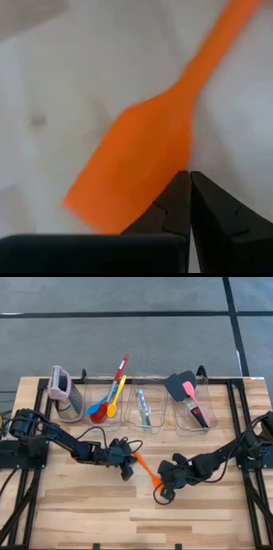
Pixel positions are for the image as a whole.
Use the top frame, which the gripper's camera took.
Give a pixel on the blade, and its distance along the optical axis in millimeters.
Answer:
[164, 165], 112 millimeters

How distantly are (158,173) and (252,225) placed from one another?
2.24 inches

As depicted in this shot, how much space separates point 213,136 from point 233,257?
63 mm

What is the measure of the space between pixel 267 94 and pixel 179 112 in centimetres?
3.8

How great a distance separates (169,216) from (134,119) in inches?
2.39

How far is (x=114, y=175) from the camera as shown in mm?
117

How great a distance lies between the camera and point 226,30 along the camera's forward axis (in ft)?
0.375

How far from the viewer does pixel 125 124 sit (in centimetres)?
11.9

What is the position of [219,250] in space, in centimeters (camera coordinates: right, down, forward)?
(2.0, 2.8, 6.2)

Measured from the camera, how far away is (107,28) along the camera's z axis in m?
0.130

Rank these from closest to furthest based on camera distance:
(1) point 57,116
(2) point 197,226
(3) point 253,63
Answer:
1. (2) point 197,226
2. (3) point 253,63
3. (1) point 57,116

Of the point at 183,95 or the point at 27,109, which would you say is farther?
the point at 27,109

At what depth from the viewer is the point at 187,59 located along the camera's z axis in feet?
0.385

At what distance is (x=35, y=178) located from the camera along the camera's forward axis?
0.424 feet

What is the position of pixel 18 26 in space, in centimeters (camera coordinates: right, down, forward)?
(-6.2, -5.8, 14.4)

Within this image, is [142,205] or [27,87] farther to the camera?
[27,87]

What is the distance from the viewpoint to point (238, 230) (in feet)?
0.185

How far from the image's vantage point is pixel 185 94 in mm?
114
